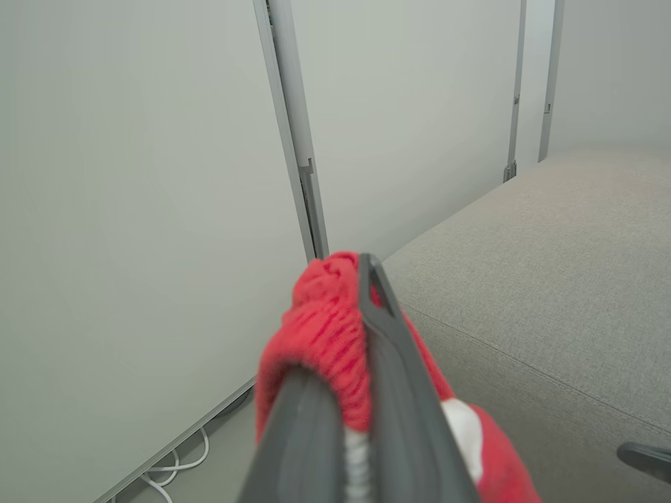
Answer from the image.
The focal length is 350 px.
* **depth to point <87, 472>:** 23.2 inches
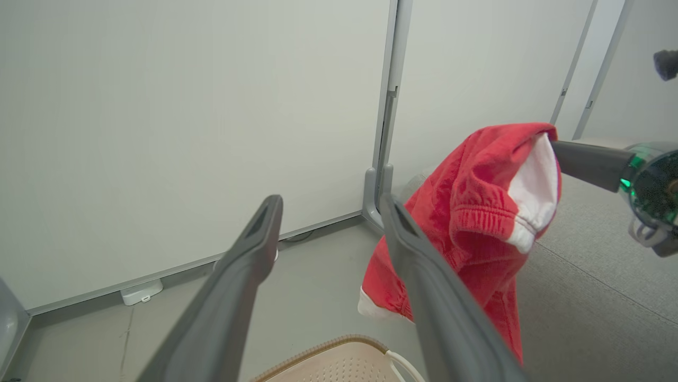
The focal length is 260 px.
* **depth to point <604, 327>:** 12.2 inches
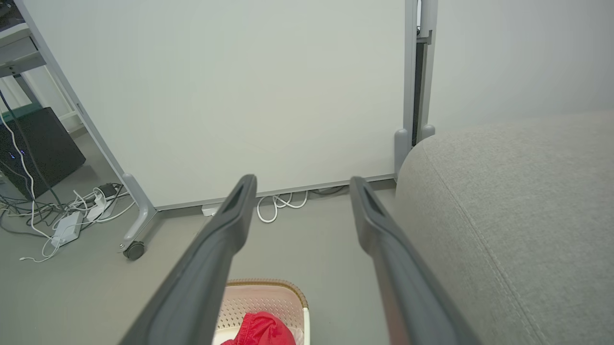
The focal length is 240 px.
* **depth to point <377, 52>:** 23.6 inches
